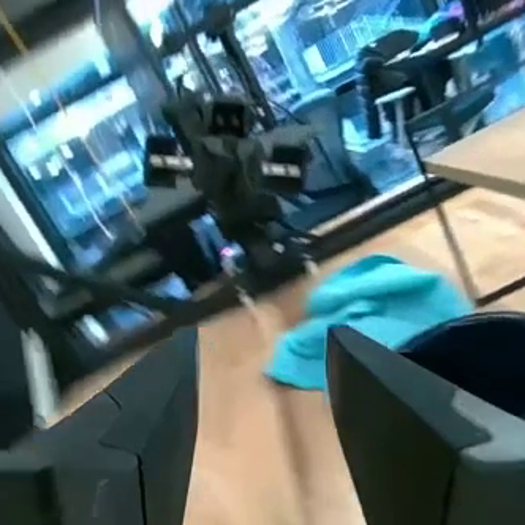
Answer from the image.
(1) What is the fingertip distance to the teal cloth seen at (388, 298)?
[A] 438 mm [B] 185 mm [C] 284 mm
Solution: [A] 438 mm
